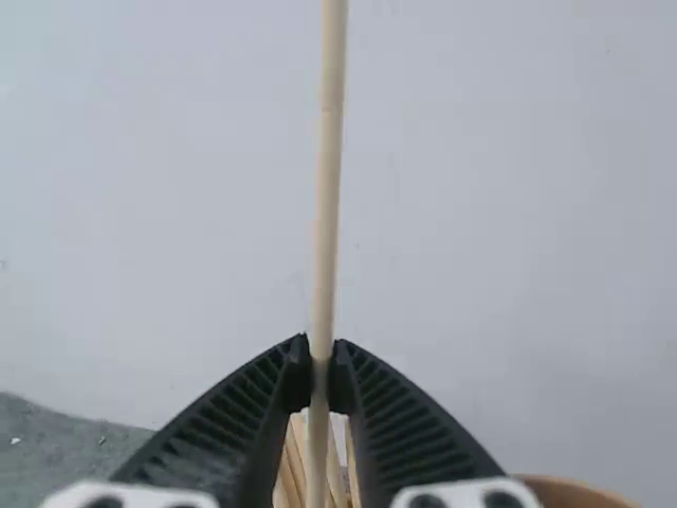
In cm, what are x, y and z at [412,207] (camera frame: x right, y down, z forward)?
(4.2, -3.1, 31.5)

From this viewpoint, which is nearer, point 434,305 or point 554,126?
point 554,126

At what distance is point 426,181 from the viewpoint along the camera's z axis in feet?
1.001

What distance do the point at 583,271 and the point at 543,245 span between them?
0.096 feet

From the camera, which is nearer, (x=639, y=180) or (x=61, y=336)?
(x=639, y=180)

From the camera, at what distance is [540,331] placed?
32.2cm

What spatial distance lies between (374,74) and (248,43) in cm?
8.7

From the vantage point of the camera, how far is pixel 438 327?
347 mm

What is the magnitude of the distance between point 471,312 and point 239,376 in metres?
0.253

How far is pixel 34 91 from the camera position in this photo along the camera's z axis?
385 millimetres

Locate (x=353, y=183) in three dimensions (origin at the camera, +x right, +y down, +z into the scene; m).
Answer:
(0.003, -0.049, 0.326)

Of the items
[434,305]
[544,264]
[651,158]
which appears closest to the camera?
[651,158]

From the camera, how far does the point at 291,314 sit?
387 millimetres

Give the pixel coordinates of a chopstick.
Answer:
(333,159)

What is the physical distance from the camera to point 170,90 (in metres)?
0.340

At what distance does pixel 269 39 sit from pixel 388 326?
21.5 cm

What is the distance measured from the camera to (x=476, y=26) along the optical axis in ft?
0.861

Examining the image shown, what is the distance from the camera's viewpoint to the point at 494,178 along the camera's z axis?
0.290 metres
